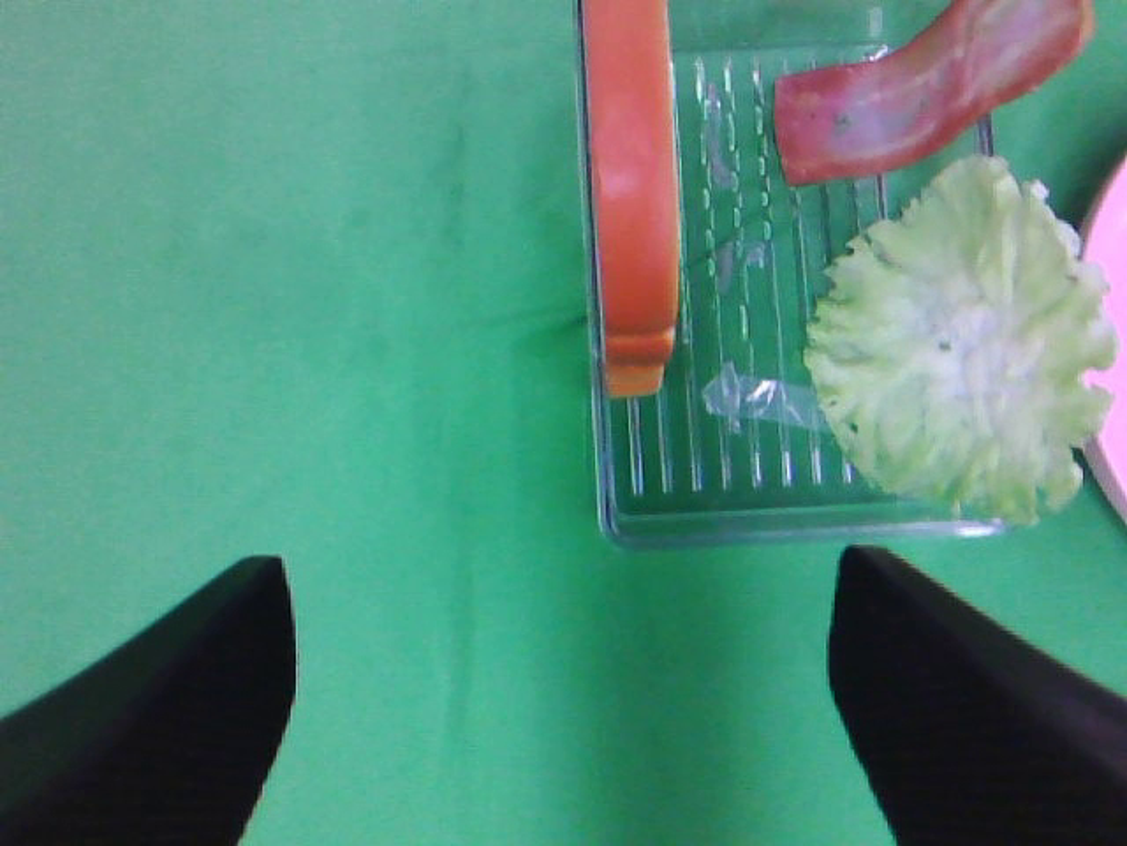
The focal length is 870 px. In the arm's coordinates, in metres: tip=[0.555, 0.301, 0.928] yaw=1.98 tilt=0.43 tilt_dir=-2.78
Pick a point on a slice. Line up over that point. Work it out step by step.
Slice: pixel (863, 118)
Spot straight below the gripper: (535, 508)
Error right in the picture ~ 0.122 m
Error up in the picture ~ 0.149 m
Picture right, in the arm's axes = (cos(yaw), sin(yaw)) = (cos(1.98), sin(1.98)) = (-0.398, 0.917)
Picture up, in the arm's axes = (-sin(yaw), cos(yaw)) = (-0.917, -0.398)
Move = error right * picture right + error up * picture up = 0.122 * (-0.398, 0.917) + 0.149 * (-0.917, -0.398) = (-0.185, 0.053) m
New position = tip + move = (0.555, 0.301) + (-0.185, 0.053) = (0.370, 0.354) m
Distance to move = sqrt((-0.185)**2 + 0.053**2) = 0.192 m
Lined up to begin with (within 0.02 m)? 0.192 >= 0.02, so no
